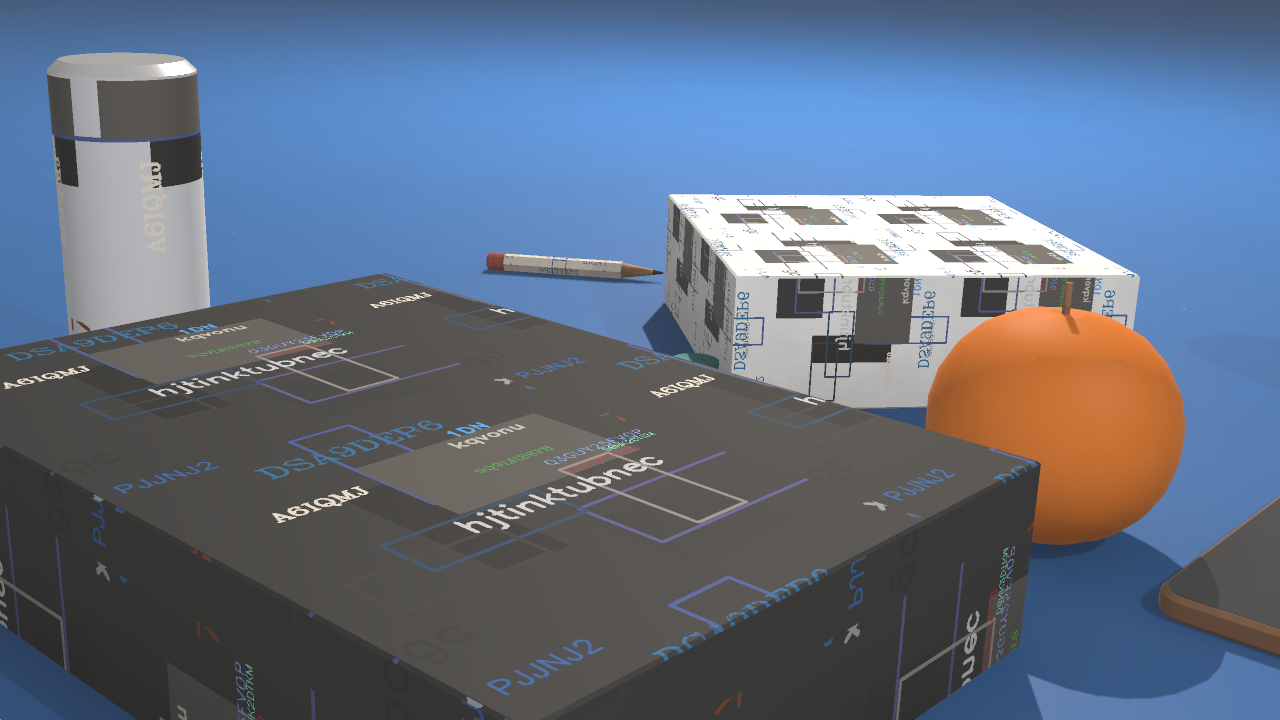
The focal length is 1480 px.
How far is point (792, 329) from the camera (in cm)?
59.3
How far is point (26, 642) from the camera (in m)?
0.400
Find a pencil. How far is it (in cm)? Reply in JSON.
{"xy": [565, 266], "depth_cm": 80.4}
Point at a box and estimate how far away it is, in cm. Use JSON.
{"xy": [865, 285], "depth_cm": 59.2}
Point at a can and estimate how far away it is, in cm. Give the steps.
Pixel: (128, 187)
Endpoints: (57, 196), (202, 183)
Size in the image = sqrt((202 - 57)^2 + (196 - 183)^2) = 146 px
Actual size: about 5.2 cm
Depth = focal length * actual size / size in the image = 1480 * 5.2 / 146 = 52.7 cm
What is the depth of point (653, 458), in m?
0.390
